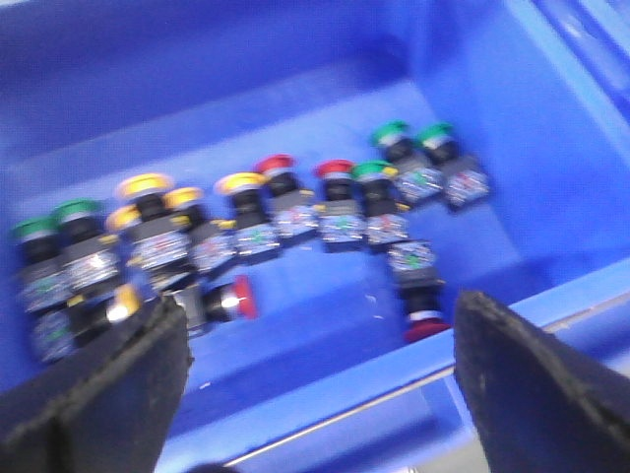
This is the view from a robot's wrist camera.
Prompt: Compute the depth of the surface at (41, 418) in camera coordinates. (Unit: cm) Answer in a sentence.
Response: The range from the camera to the surface at (41, 418) is 6.3cm.

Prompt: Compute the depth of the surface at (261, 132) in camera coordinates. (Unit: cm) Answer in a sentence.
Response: The range from the camera to the surface at (261, 132) is 46.9cm.

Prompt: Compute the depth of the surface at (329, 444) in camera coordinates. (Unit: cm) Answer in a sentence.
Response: The range from the camera to the surface at (329, 444) is 35.6cm.

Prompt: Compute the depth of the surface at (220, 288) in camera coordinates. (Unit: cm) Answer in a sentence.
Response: The range from the camera to the surface at (220, 288) is 38.1cm.

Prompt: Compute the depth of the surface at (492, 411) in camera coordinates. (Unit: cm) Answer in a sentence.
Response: The range from the camera to the surface at (492, 411) is 9.6cm.

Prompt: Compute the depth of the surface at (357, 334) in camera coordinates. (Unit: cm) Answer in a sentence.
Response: The range from the camera to the surface at (357, 334) is 39.4cm.

